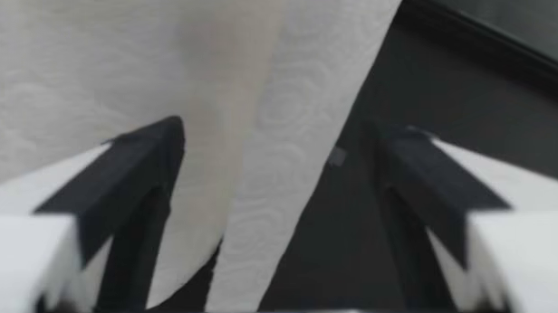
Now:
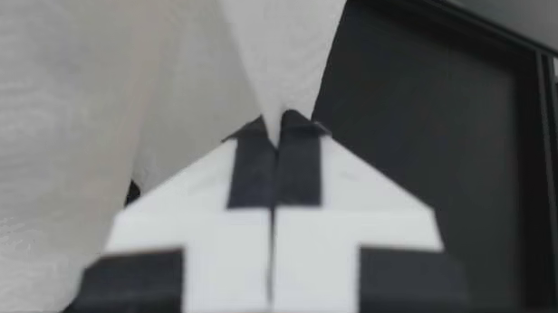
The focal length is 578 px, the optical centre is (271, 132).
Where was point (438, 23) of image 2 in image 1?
[497, 57]
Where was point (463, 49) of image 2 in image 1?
[521, 82]
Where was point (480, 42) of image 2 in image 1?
[537, 77]
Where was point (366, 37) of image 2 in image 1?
[431, 66]
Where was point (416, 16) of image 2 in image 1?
[476, 50]
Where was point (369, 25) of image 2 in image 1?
[433, 56]
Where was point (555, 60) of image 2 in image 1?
out of view
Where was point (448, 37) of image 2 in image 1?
[507, 70]
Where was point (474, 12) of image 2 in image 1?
[530, 48]
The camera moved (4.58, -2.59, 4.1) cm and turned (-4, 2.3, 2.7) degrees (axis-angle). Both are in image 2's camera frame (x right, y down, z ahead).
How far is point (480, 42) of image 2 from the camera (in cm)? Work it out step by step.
Same point in image 1: (537, 77)
Lens distortion: small
Without the rotation = (537, 77) rotated by (4, -2.3, -2.7) degrees = (508, 25)
Disparity in x = 508 − 480 = 28 px
Pixels from centre = 508 − 271 = 237 px
Depth = (focal length × move right − pixels from centre × move ahead) / disparity = (578 × 4.58 − 237 × 4.1) / 28 = (2647.24 − 971.7) / 28 = 1675.54 / 28 = 59.8 cm
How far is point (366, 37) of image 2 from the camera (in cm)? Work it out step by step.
Same point in image 1: (431, 66)
Lens distortion: small
Without the rotation = (431, 66) rotated by (4, -2.3, -2.7) degrees = (404, 19)
Disparity in x = 404 − 366 = 38 px
Pixels from centre = 404 − 271 = 133 px
Depth = (focal length × move right − pixels from centre × move ahead) / disparity = (578 × 4.58 − 133 × 4.1) / 38 = (2647.24 − 545.3) / 38 = 2101.94 / 38 = 55.3 cm
